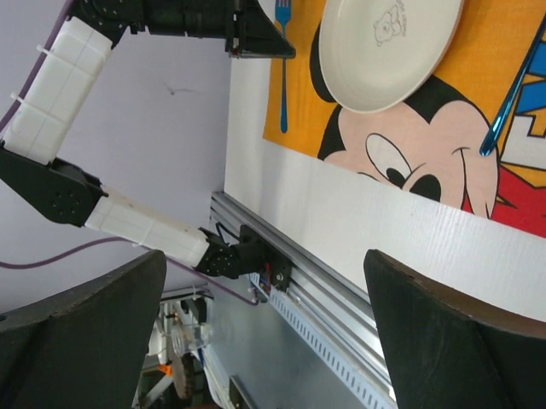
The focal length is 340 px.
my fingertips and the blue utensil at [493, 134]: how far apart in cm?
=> Around 26.2 centimetres.
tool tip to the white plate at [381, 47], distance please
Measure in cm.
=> Around 34.3 centimetres.
